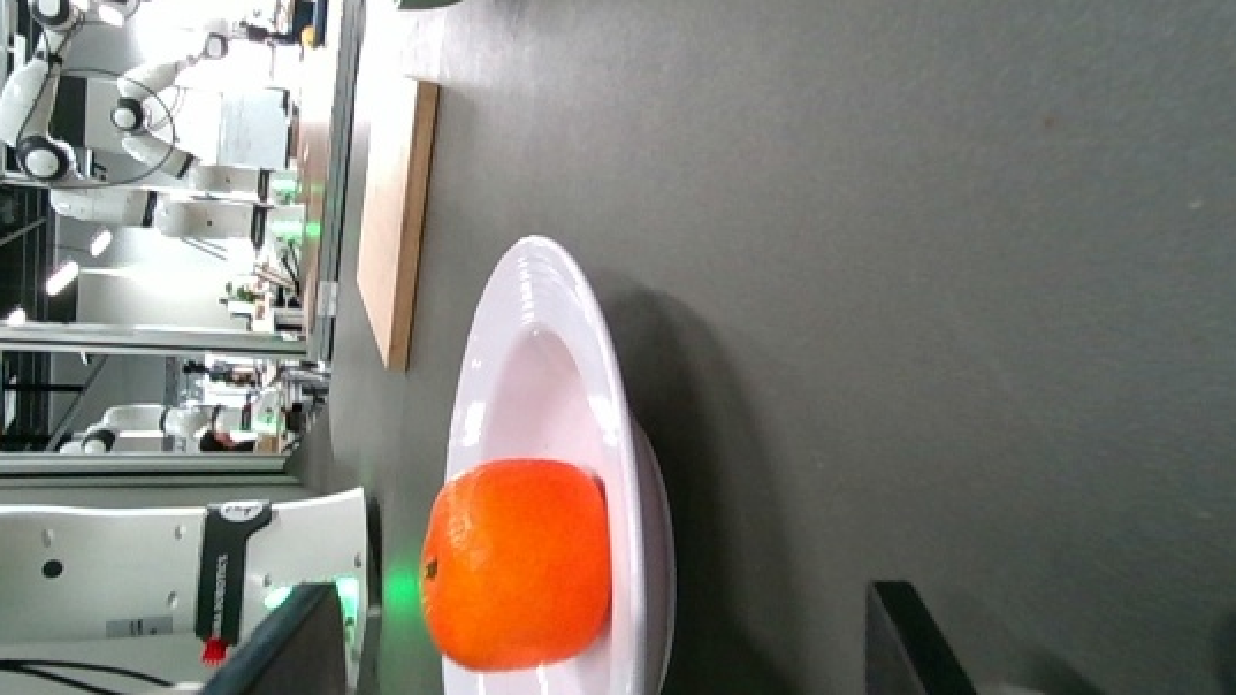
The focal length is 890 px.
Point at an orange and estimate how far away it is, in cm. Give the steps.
Pixel: (514, 564)
Edge pixels: (515, 459), (515, 668)
Apparent size = 668 - 459 = 209 px
Physical size ≈ 6.4 cm
Distance = focal length * physical size / apparent size = 890 * 6.4 / 209 = 27.3 cm
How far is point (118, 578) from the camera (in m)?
0.694
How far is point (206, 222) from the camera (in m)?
2.430
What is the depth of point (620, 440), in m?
0.203
